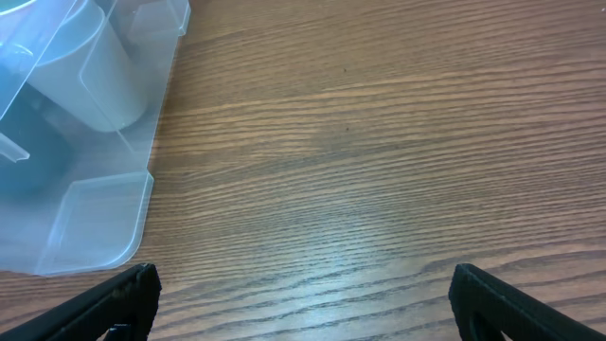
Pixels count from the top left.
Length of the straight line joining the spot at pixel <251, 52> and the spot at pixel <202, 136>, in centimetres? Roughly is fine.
Approximately 12 centimetres.

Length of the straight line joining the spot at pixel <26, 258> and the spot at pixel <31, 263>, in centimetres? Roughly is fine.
Approximately 1 centimetre.

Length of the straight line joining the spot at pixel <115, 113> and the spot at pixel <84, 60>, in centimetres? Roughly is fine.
Approximately 5 centimetres.

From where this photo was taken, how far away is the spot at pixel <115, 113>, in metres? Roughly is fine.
Approximately 0.24 metres.

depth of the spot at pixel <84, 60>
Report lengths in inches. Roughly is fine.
Approximately 8 inches.

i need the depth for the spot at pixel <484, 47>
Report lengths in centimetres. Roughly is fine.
Approximately 28 centimetres.

